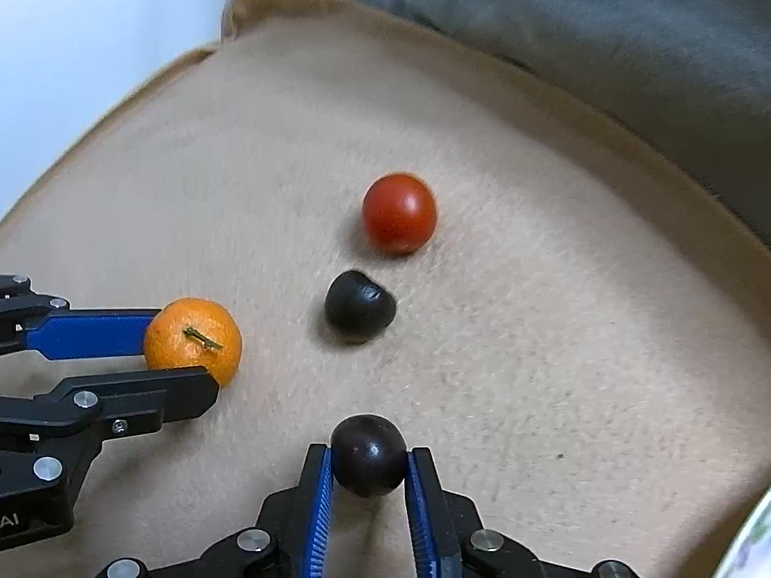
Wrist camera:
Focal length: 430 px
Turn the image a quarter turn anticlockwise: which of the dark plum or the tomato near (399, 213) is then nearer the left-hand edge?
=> the tomato
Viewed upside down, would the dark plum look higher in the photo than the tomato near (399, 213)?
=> yes
